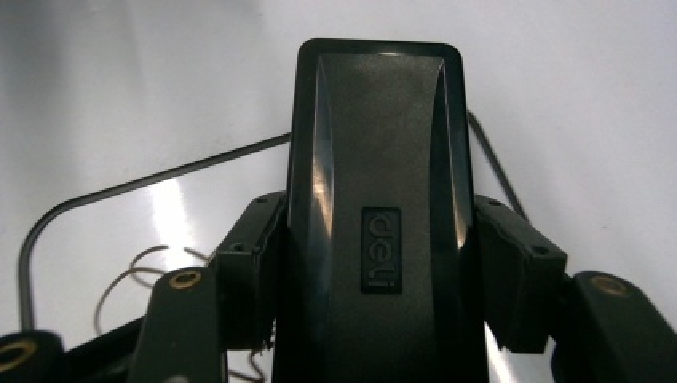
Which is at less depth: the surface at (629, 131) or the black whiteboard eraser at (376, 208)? The black whiteboard eraser at (376, 208) is closer.
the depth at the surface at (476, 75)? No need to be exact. Depth: 14 cm.
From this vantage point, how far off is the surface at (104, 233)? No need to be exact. 12 cm or so.
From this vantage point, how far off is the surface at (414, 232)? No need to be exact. Looks like 8 cm.
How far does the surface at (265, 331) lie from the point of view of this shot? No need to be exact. 7 cm, roughly.
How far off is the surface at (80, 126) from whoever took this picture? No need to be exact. Estimated at 13 cm.
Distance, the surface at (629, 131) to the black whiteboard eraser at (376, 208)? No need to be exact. approx 13 cm
